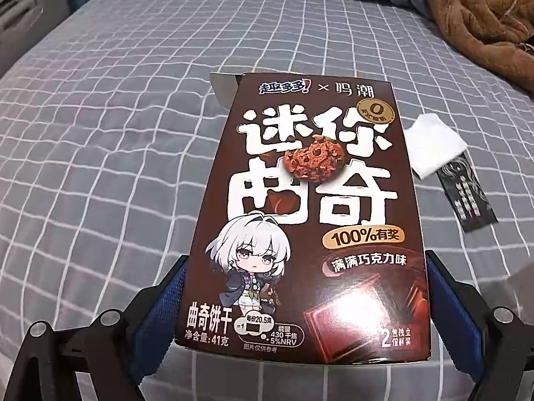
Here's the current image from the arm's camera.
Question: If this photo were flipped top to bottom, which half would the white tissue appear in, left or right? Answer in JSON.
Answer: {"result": "right"}

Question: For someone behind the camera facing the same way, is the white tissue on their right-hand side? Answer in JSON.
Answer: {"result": "yes"}

